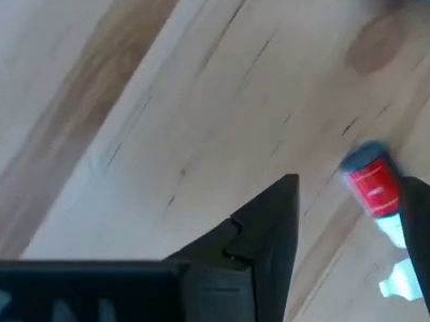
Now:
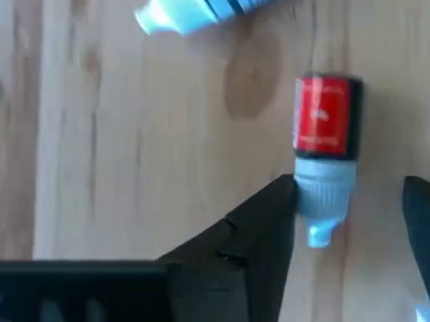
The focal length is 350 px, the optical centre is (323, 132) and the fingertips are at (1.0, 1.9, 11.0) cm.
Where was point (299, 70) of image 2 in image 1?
[409, 60]
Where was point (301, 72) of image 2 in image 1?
[409, 63]
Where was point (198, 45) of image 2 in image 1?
out of view
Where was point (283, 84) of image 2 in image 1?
[393, 63]
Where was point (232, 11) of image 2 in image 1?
out of view
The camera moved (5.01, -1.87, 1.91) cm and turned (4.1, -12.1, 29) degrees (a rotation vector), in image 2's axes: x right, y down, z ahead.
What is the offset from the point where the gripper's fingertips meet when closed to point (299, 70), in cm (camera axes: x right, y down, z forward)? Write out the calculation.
Same point in image 1: (409, 60)
Lens distortion: small
Corrected for the turn = (409, 60) rotated by (-4.1, 12.1, -29) degrees = (444, 28)
Parallax in x = 444 - 299 = 145 px
Pixels from centre = 444 - 323 = 121 px
Depth = (focal length * move right - pixels from centre * move ahead) / parallax = (350 * 5.01 - 121 * 1.91) / 145 = (1753.5 - 231.11) / 145 = 1522.39 / 145 = 10.5 cm
Right of the camera = (x - centre x) * depth / focal length = (299 - 323) * 10.5 / 350 = -0.7 cm
Down from the camera = (y - centre y) * depth / focal length = (70 - 132) * 10.5 / 350 = -1.9 cm
From the fingertips = (right, down, depth) - fingertips = (-0.7, -1.9, 10.5) - (1.0, 1.9, 11.0) = (-1.7, -3.8, -0.5) cm
If I closed now, would that point be between the fingertips? no
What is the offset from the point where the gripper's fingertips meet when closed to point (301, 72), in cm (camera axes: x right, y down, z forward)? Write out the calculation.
Same point in image 1: (409, 63)
Lens distortion: small
Corrected for the turn = (409, 63) rotated by (-4.1, 12.1, -29) degrees = (446, 31)
Parallax in x = 446 - 301 = 145 px
Pixels from centre = 446 - 323 = 123 px
Depth = (focal length * move right - pixels from centre * move ahead) / parallax = (350 * 5.01 - 123 * 1.91) / 145 = (1753.5 - 234.93) / 145 = 1518.57 / 145 = 10.5 cm
Right of the camera = (x - centre x) * depth / focal length = (301 - 323) * 10.5 / 350 = -0.7 cm
Down from the camera = (y - centre y) * depth / focal length = (72 - 132) * 10.5 / 350 = -1.8 cm
From the fingertips = (right, down, depth) - fingertips = (-0.7, -1.8, 10.5) - (1.0, 1.9, 11.0) = (-1.7, -3.7, -0.5) cm
If I closed now, would that point be between the fingertips? no
